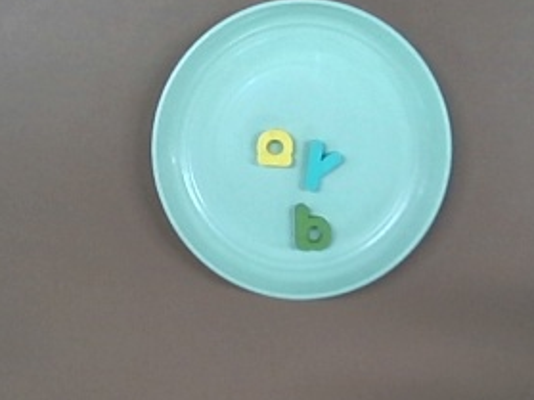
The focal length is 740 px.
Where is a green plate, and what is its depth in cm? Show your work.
Pixel: (301, 211)
Opposite edges: (152, 148), (450, 148)
Span in the image = 450 - 152 = 298 px
Real span ≈ 19.9 cm
Distance = focal length * real span / span in the image = 740 * 19.9 / 298 = 49.4 cm
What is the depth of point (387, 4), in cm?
49.7
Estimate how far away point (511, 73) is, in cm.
50.4
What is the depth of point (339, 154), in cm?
51.1
